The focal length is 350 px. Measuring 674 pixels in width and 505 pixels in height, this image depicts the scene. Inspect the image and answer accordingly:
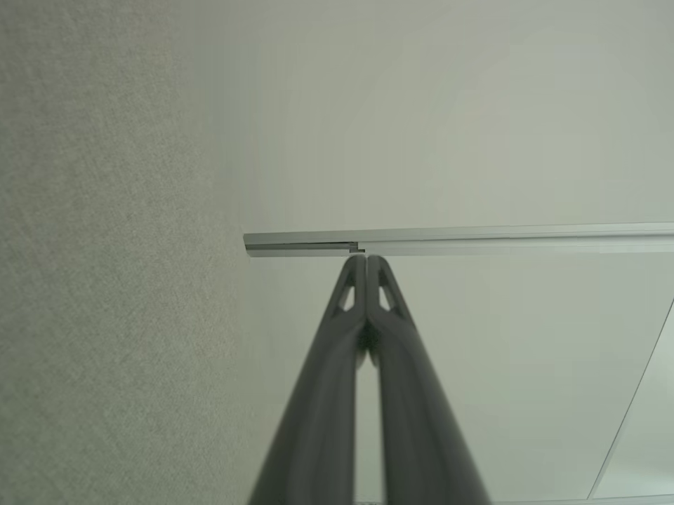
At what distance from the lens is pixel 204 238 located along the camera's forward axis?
320 mm

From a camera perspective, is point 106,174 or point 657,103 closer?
point 106,174

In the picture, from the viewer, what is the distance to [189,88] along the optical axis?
0.30 m

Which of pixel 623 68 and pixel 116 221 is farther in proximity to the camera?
pixel 623 68

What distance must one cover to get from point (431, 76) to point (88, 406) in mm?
553

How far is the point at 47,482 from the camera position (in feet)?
0.55

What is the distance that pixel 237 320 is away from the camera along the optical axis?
38.9 centimetres

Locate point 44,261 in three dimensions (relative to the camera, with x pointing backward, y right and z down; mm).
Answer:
(-172, -137, 4)

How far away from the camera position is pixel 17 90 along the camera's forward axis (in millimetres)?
158

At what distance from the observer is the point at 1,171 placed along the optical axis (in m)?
0.15

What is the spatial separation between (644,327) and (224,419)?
33.44 inches

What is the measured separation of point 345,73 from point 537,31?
0.962ft

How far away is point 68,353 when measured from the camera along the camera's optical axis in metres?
0.18

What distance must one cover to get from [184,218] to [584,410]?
38.60 inches

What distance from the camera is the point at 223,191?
0.36 meters

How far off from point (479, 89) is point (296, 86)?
29.0 centimetres

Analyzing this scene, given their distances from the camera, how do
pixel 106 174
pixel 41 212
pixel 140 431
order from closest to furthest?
pixel 41 212 < pixel 106 174 < pixel 140 431

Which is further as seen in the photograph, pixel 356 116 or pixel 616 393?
pixel 616 393

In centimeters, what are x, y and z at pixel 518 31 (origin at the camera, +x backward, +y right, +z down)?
(-46.7, 26.7, -32.9)

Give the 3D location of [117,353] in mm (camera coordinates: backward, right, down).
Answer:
(-214, -128, 59)

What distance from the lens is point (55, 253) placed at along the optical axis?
0.580 feet

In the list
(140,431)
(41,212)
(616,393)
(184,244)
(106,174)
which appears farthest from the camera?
(616,393)

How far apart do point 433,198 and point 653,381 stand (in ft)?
2.37
